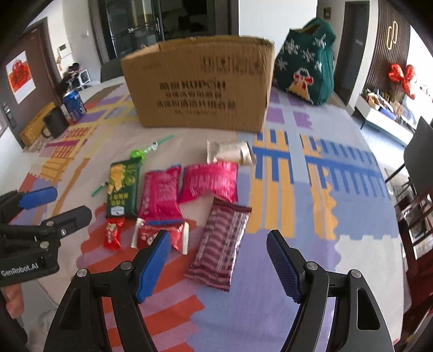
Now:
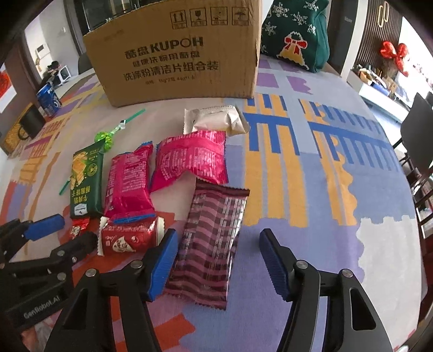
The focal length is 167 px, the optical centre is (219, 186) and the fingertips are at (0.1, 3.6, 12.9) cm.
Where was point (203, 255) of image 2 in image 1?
[216, 251]
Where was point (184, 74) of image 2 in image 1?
[208, 110]
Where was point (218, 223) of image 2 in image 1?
[227, 230]
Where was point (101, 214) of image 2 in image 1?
[136, 216]
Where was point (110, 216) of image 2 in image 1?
[145, 218]
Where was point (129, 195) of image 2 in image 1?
[163, 204]
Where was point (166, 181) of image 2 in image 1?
[193, 197]
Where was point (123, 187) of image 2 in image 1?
[158, 198]
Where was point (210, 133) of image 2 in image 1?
[226, 164]
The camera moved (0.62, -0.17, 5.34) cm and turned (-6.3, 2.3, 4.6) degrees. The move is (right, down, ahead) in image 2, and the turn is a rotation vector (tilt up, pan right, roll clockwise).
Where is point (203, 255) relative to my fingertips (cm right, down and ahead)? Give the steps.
Match in image 1: (216, 251)
Lens distortion: small
Without the rotation = (216, 251) rotated by (6.3, -2.3, -4.6) degrees = (214, 231)
Parallax in y = 231 - 255 = -24 px
Pixels from centre = 231 - 186 = 45 px
Depth = (focal length · move down - pixels from centre · move ahead) / parallax = (167 · (-0.17) - 45 · 5.34) / (-24) = (-28.39 - 240.3) / (-24) = -268.69 / (-24) = 11.2 cm
Right of the camera ≈ -1.1 cm
Down from the camera ≈ 5.0 cm
Offset = (right, down, depth) - fingertips = (-1.1, 5.0, 11.2) - (0.1, 3.6, 12.9) = (-1.2, 1.4, -1.7) cm
Would closing now pinch that exact spot? yes
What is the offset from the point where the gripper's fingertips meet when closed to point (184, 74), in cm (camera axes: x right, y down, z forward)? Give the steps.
Match in image 1: (208, 110)
Lens distortion: too large to triangulate
Depth ≈ 17.3 cm
Right of the camera ≈ -4.3 cm
Down from the camera ≈ -14.1 cm
Offset = (right, down, depth) - fingertips = (-4.3, -14.1, 17.3) - (0.1, 3.6, 12.9) = (-4.4, -17.7, 4.4) cm
Would closing now pinch that exact spot? no
